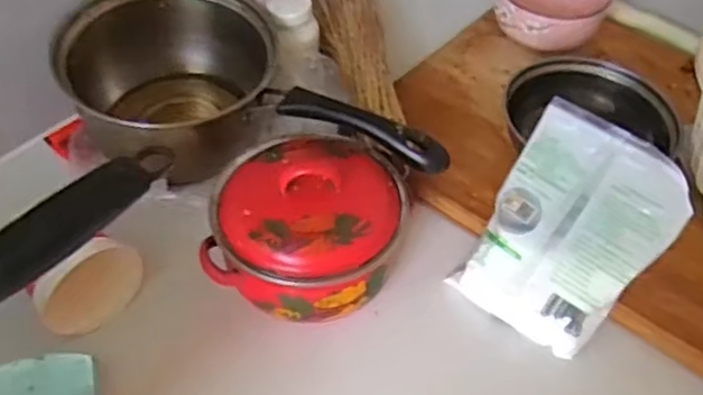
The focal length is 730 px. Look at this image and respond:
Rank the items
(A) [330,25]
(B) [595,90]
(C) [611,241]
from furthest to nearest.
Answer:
(A) [330,25] > (B) [595,90] > (C) [611,241]

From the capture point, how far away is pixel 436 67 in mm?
696

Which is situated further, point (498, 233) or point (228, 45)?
point (228, 45)

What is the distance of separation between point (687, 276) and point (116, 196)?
415 millimetres

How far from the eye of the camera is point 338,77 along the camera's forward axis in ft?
2.100

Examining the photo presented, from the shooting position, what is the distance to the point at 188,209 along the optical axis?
59.3 cm

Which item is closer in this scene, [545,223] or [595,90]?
[545,223]

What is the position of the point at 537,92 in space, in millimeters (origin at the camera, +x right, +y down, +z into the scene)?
(164, -92, 639)

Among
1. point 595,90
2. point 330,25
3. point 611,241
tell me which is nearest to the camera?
point 611,241

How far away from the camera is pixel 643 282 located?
1.745 ft

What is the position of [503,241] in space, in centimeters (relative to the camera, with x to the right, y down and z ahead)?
(11.0, 3.2, 52.5)

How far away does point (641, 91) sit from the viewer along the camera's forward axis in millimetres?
604

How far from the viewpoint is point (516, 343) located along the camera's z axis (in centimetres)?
52.1

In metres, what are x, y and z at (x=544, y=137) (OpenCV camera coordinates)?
(0.143, -0.044, 0.538)

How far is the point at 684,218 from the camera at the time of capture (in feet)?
1.607

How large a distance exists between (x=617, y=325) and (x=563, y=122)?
0.153 meters

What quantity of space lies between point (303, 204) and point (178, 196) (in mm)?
148

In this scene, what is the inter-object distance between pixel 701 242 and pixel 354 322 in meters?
0.270

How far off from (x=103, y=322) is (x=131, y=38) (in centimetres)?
24.0

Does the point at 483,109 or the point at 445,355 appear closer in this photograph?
the point at 445,355

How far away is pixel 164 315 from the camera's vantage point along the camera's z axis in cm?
55.3

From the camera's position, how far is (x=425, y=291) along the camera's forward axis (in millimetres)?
551

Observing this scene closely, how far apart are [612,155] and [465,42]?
0.264 meters
